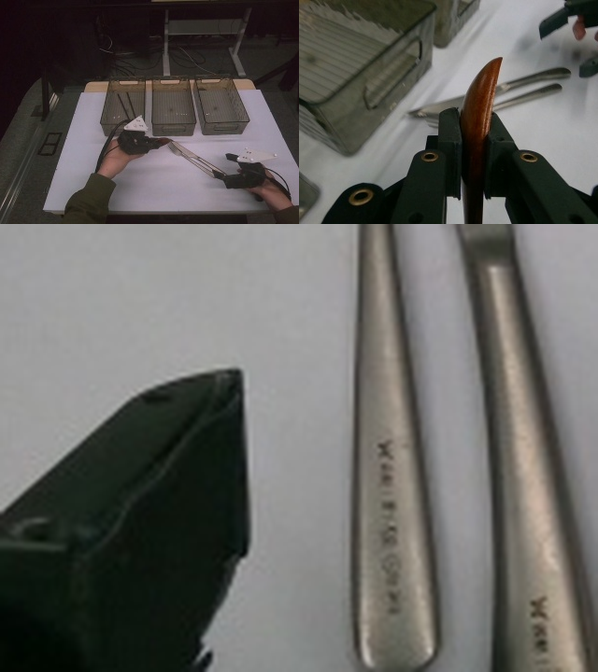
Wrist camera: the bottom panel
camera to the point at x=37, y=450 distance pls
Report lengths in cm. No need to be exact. 17
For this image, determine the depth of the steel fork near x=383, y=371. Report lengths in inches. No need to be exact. 6
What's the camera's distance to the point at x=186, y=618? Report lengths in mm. 81
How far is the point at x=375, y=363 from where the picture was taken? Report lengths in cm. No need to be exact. 16
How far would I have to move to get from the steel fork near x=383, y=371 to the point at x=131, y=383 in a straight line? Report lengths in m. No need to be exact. 0.05
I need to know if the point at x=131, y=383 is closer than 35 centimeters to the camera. yes
